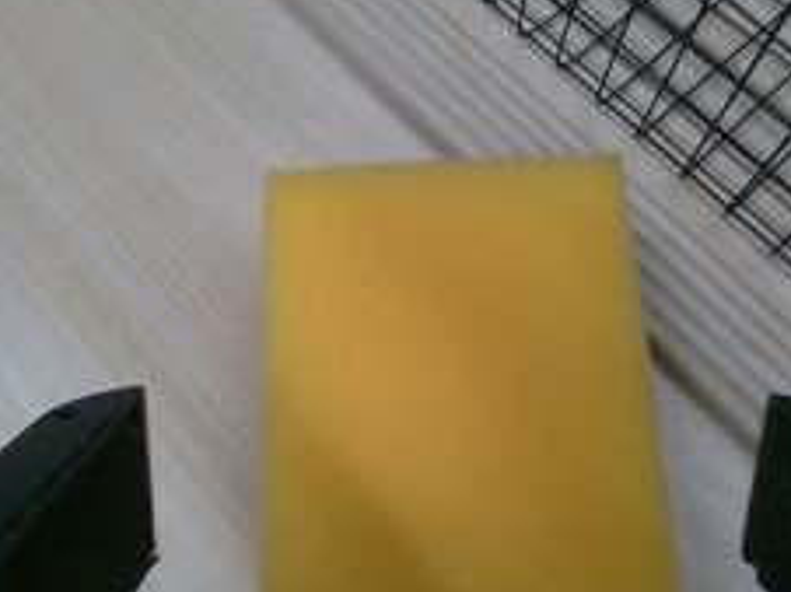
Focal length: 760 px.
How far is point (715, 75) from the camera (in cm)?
17.9
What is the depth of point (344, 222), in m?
0.140
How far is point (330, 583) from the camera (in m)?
0.124
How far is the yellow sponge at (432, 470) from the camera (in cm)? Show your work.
Actual span ≈ 6.6 cm
Edges: (264, 476), (659, 463)
Span in pixels = √((659 − 264)² + (476 − 463)²) = 395 px
Depth = focal length × actual span ÷ span in pixels = 760 × 6.6 ÷ 395 = 12.7 cm
